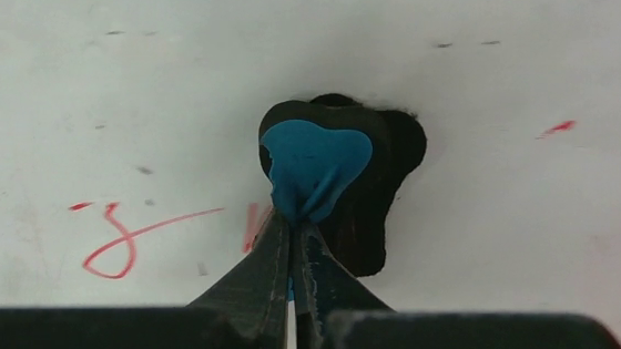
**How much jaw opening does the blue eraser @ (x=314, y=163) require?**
Around 1.3 inches, I'd say.

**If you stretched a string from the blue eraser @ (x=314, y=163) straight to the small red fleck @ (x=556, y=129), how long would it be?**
Roughly 3.0 inches.

